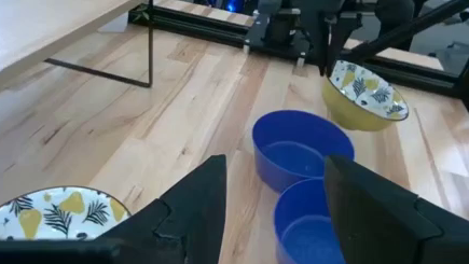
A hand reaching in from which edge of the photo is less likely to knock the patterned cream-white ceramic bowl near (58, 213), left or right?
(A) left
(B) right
B
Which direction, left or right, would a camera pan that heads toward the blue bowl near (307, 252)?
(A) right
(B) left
A
